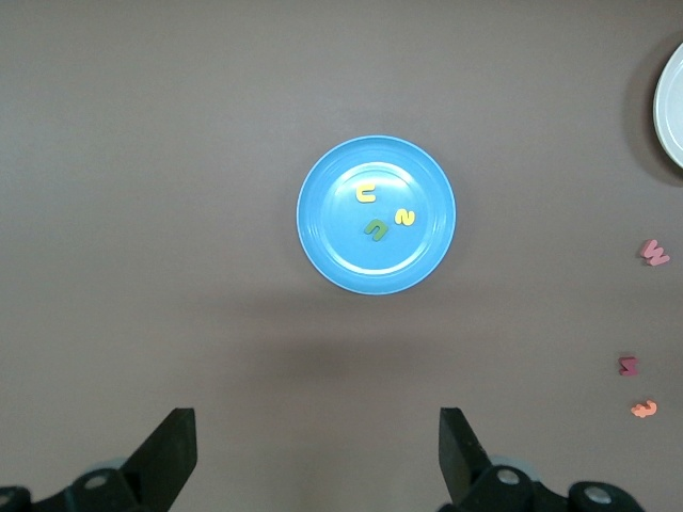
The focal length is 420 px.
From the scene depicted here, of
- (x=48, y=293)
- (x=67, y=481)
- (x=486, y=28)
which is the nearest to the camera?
(x=486, y=28)

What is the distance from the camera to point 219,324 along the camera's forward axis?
0.558 meters

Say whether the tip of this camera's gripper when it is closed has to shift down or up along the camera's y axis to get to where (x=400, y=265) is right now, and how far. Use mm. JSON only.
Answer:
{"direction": "up", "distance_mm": 57}

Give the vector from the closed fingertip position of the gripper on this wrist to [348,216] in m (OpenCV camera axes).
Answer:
(0.015, -0.120, 0.367)

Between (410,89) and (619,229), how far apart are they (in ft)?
1.089

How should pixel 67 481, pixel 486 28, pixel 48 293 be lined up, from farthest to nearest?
pixel 67 481
pixel 48 293
pixel 486 28

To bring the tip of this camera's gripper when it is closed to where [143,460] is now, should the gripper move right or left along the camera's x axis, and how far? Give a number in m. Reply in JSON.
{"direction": "left", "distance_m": 0.046}

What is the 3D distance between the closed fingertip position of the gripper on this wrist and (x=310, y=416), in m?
0.442

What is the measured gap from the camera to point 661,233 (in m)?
0.543

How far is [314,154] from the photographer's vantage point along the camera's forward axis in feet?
1.732

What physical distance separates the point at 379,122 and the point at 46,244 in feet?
1.529

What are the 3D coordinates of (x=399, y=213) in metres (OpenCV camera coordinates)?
(0.070, -0.060, 0.530)

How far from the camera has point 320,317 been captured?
1.827 feet

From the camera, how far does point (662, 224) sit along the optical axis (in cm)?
54.1

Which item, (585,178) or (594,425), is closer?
(585,178)

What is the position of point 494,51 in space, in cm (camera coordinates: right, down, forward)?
(18.7, -26.1, 51.1)

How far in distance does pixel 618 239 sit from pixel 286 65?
48.7cm

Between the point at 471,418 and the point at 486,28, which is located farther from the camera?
the point at 471,418

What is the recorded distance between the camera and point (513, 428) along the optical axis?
0.579 metres

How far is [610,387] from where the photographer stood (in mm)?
572

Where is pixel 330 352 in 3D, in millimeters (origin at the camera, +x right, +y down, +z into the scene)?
(-20, 125, 563)

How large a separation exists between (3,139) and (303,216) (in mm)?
397

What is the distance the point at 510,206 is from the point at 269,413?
16.94 inches

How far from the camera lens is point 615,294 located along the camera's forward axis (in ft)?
1.817

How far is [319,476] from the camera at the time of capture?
1.930ft

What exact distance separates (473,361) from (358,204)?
0.266 meters
